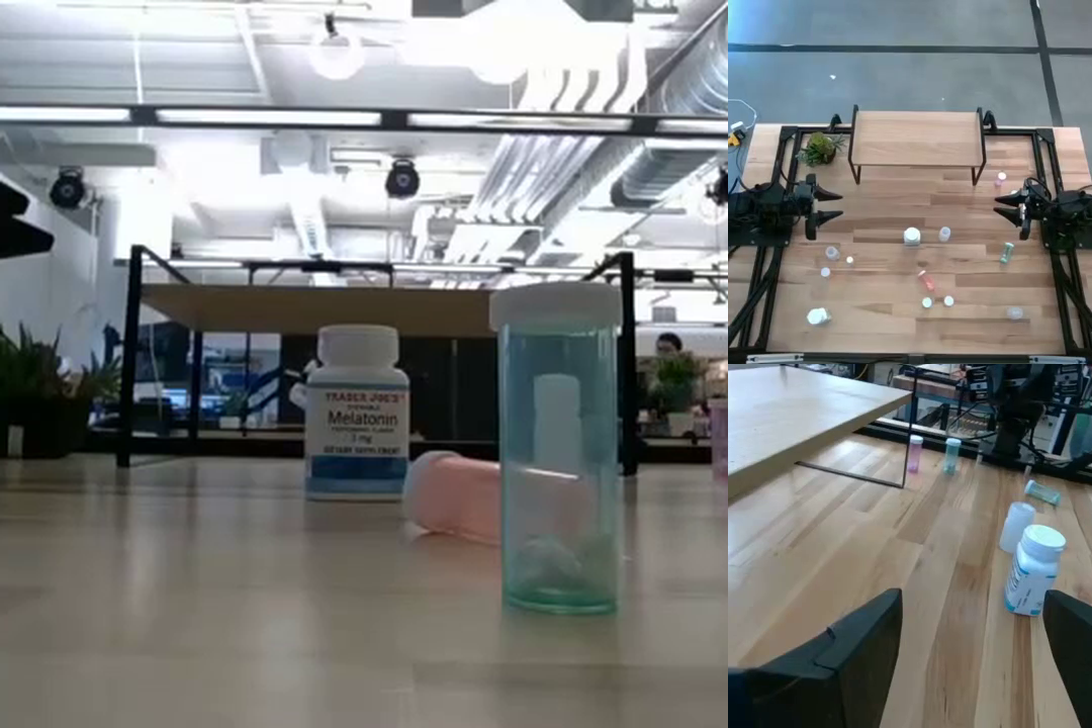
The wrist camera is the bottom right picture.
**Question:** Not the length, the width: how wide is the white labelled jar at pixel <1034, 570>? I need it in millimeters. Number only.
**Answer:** 42

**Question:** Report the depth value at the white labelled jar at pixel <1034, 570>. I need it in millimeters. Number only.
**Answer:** 301

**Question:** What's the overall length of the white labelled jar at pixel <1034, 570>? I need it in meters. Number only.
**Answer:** 0.091

